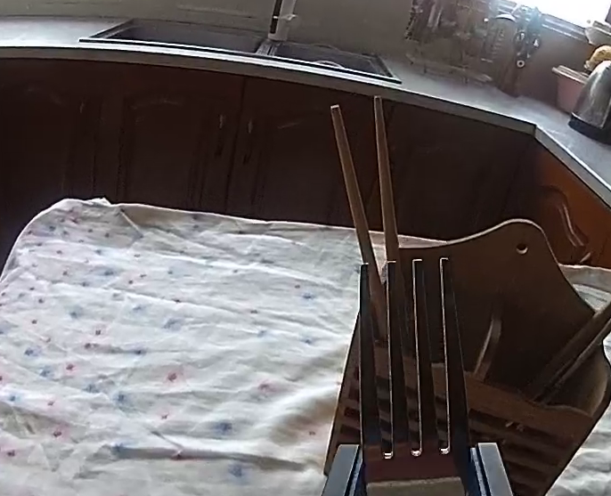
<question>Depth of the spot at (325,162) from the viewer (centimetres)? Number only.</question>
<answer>133.7</answer>
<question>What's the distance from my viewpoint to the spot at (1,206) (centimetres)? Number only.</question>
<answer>134.5</answer>
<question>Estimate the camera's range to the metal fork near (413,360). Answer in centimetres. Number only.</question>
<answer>14.1</answer>
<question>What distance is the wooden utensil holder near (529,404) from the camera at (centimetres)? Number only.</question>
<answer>27.2</answer>
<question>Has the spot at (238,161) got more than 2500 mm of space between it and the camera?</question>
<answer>Nope.</answer>
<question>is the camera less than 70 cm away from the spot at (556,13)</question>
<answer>Nope.</answer>
